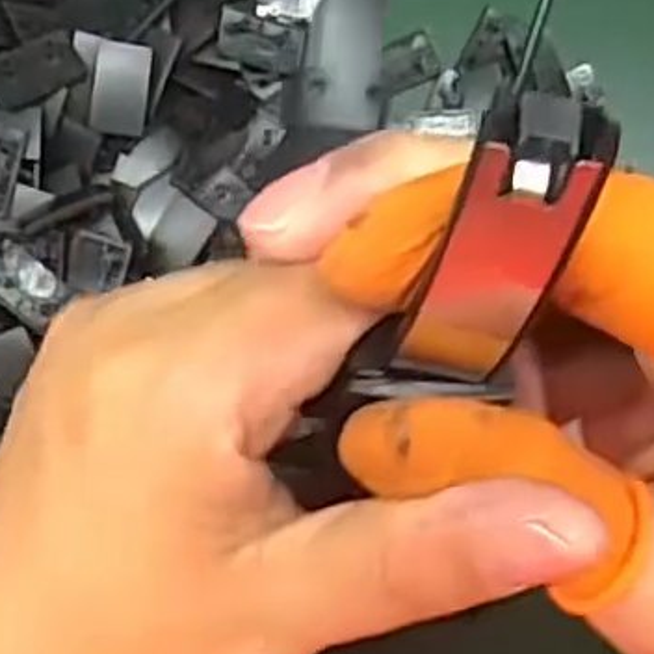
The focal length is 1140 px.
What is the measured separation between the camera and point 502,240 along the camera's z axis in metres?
0.14

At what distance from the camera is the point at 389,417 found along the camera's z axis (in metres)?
0.16

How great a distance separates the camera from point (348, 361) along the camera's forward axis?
16.6 centimetres

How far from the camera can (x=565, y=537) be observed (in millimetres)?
151

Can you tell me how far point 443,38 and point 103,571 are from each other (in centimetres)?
23.4

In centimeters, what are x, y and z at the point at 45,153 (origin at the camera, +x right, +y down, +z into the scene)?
(-7.9, -4.9, 32.4)

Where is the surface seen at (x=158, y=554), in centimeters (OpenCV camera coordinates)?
(-2.5, 3.4, 17.1)

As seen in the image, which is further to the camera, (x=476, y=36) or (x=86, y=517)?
(x=476, y=36)

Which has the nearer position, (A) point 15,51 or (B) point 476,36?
(A) point 15,51

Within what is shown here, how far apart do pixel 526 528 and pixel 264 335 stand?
0.150ft

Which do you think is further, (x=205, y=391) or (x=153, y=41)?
(x=153, y=41)

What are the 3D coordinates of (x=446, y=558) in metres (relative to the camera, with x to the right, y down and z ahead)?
(0.017, 0.033, 0.159)

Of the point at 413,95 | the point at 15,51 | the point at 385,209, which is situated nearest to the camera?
the point at 385,209

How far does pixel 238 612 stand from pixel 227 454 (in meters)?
0.03

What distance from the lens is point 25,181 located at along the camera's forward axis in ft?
1.06

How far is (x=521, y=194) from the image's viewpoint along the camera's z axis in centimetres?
13.9

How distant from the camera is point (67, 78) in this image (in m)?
0.32

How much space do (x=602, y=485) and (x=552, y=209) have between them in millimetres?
54

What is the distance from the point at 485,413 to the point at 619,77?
231 millimetres

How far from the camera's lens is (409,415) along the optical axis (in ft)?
0.53

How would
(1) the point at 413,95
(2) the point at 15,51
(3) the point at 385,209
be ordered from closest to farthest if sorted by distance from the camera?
(3) the point at 385,209, (2) the point at 15,51, (1) the point at 413,95

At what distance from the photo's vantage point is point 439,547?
159 mm

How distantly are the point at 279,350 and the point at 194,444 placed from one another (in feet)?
0.06
